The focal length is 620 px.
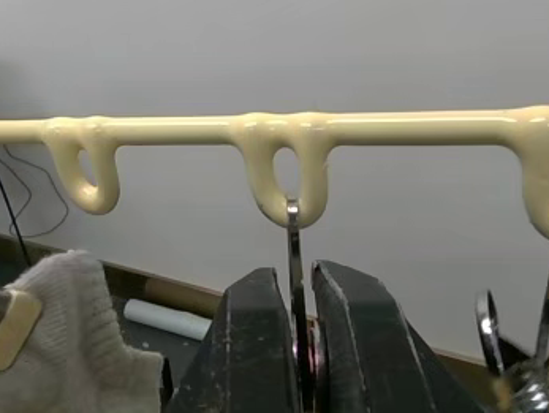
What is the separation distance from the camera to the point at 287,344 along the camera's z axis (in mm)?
73

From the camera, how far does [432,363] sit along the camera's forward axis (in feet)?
0.239

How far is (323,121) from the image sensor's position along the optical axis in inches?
4.45

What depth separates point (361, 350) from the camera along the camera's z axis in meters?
0.073

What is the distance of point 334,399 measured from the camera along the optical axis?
0.075 meters

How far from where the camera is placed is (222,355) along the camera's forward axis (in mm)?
72

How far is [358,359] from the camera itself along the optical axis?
0.234 feet

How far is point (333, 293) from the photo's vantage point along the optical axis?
86 mm

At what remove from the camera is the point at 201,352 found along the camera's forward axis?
0.247 feet
